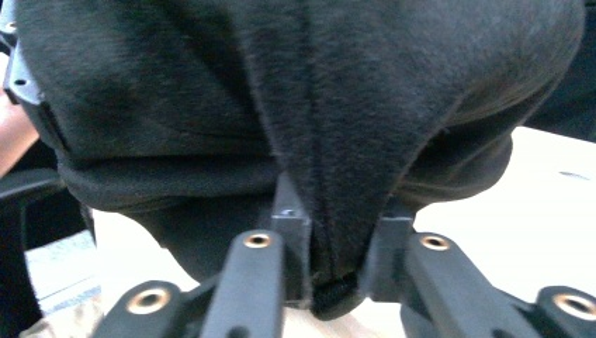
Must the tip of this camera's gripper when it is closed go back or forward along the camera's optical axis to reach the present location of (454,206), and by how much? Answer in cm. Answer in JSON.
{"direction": "forward", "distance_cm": 22.5}

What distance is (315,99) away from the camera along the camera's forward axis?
6.1 cm

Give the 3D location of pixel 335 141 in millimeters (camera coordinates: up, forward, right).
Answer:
(6, 65, 8)

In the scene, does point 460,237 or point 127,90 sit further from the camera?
point 460,237

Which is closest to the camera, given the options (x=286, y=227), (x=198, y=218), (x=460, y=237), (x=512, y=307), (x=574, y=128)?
(x=512, y=307)

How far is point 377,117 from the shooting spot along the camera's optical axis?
0.206 feet

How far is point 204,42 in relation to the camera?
85 millimetres

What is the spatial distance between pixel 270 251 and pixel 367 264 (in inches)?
1.10

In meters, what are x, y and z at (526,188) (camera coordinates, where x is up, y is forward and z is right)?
(-0.021, 0.345, 0.262)

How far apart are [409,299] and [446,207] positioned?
299 mm

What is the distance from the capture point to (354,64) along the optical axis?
0.192 feet

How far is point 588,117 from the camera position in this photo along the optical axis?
1212mm

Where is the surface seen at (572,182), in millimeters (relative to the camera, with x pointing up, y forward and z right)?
(-14, 343, 313)

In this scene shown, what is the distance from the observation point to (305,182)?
0.232 feet

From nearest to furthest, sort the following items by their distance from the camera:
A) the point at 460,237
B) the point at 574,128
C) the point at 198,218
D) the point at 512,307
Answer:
the point at 512,307 → the point at 198,218 → the point at 460,237 → the point at 574,128

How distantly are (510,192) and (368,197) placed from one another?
35.5 centimetres

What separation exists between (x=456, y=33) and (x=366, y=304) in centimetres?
23.4

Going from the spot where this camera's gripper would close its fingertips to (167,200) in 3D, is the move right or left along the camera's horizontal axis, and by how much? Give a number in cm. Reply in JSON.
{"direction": "left", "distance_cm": 5.4}

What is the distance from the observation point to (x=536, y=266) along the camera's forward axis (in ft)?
0.857

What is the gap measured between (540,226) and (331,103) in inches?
13.36

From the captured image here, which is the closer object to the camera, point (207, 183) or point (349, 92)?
point (349, 92)

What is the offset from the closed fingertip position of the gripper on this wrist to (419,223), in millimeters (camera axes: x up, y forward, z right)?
(-48, 211, 121)

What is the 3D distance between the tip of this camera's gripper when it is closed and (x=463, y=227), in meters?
0.260

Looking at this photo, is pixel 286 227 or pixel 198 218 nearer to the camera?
pixel 286 227

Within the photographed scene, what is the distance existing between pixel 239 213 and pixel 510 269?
0.877 feet

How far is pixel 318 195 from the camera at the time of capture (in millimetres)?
71

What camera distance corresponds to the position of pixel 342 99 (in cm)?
6.1
